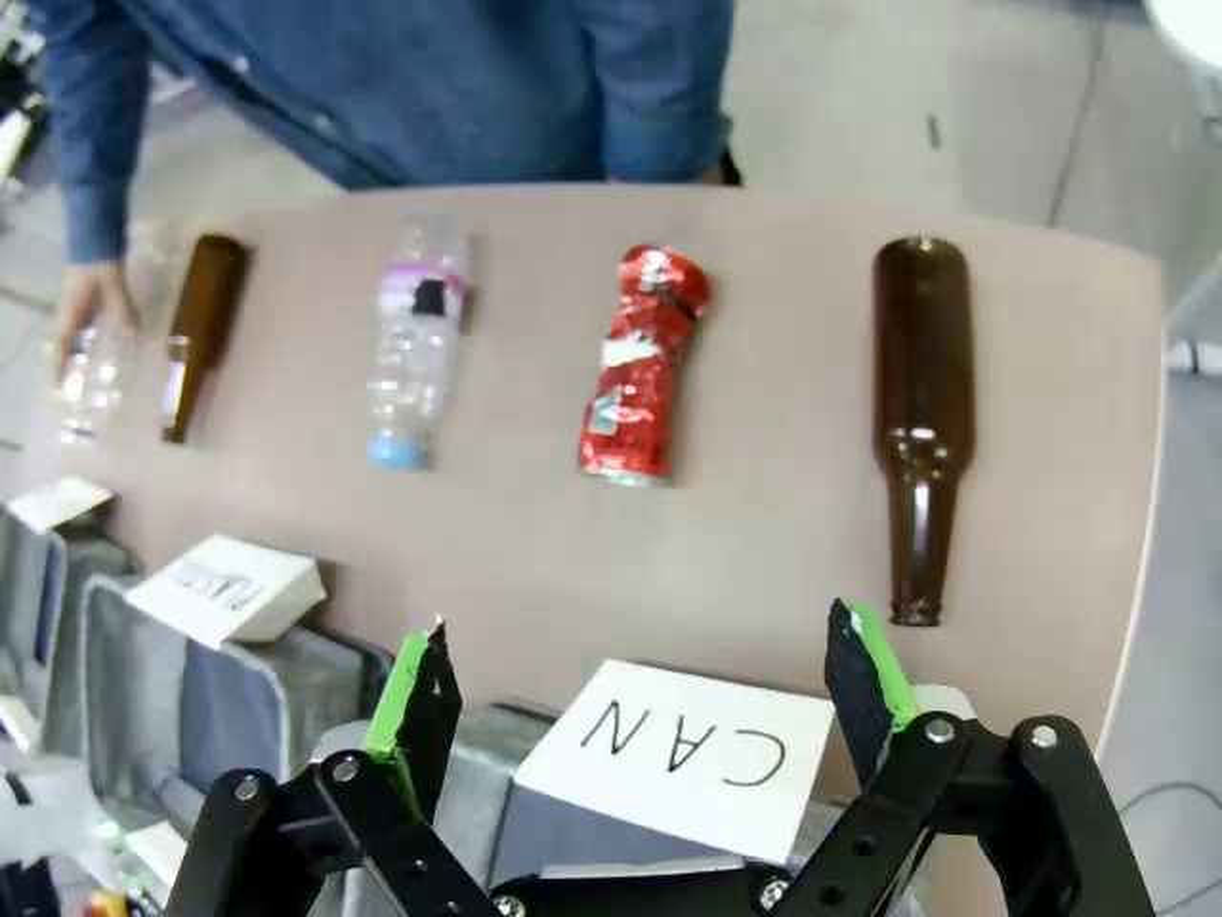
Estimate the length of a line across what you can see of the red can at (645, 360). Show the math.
Actual size: about 13.2 cm
Endpoints: (618, 483), (671, 250)
Size in the image = sqrt((671 - 618)^2 + (483 - 250)^2) = 239 px
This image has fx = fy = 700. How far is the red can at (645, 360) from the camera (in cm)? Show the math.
Depth = focal length * actual size / size in the image = 700 * 13.2 / 239 = 38.7 cm
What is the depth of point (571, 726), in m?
0.324
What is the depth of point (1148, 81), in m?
1.021
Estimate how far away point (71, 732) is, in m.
0.478
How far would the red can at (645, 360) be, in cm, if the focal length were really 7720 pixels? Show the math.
Depth = focal length * actual size / size in the image = 7720 * 13.2 / 239 = 426.4 cm
